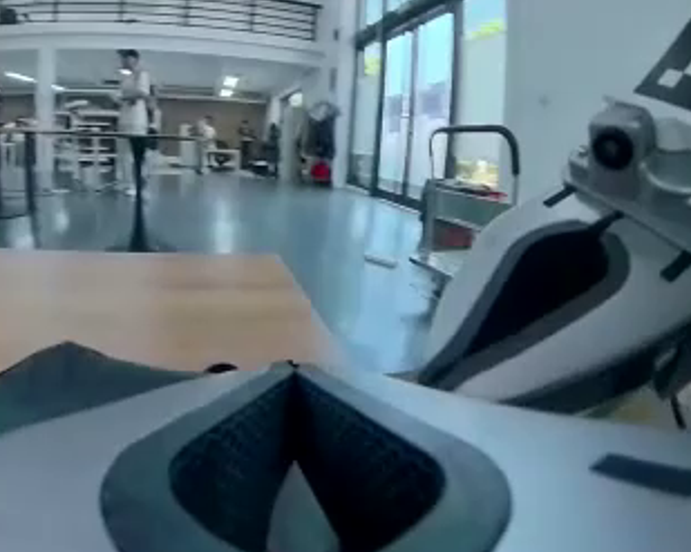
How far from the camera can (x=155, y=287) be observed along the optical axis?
520 millimetres

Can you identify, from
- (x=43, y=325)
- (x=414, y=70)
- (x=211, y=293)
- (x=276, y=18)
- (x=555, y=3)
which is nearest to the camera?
(x=43, y=325)

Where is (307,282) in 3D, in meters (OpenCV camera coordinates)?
(-0.220, 0.043, 1.986)

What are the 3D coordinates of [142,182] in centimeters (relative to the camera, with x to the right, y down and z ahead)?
(-117.1, -50.9, 167.1)

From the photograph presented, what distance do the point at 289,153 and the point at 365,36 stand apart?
8.016 ft

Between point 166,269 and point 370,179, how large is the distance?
15.493ft

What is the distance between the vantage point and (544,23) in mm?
1873

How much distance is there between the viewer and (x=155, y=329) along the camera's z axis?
0.417 meters

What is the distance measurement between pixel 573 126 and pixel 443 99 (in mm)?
1802

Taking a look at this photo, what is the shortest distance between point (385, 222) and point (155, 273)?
3114 mm

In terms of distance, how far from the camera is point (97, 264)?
546mm

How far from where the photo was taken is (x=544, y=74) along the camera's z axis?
201.1 centimetres

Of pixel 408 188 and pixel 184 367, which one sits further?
pixel 408 188

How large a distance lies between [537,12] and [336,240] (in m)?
2.385

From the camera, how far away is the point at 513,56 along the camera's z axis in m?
2.178

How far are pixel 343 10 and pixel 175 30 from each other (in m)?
2.941

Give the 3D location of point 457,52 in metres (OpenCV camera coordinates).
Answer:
(1.251, -2.246, 2.989)

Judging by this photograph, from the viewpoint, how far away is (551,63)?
194.3cm

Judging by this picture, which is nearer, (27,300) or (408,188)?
(27,300)

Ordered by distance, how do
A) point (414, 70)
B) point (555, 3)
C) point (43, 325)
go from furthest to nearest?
point (414, 70) → point (555, 3) → point (43, 325)

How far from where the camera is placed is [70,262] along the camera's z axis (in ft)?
1.723

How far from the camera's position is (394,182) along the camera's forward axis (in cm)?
449.6

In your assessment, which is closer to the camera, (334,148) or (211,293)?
(211,293)
